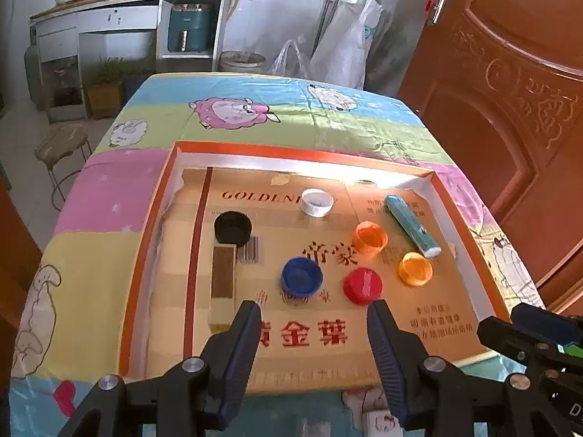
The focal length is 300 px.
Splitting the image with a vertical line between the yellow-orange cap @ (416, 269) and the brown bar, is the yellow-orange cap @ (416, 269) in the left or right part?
Right.
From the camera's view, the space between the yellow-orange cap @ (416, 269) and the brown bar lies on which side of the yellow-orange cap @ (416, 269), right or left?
Left.
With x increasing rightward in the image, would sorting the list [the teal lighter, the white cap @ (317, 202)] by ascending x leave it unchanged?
No.
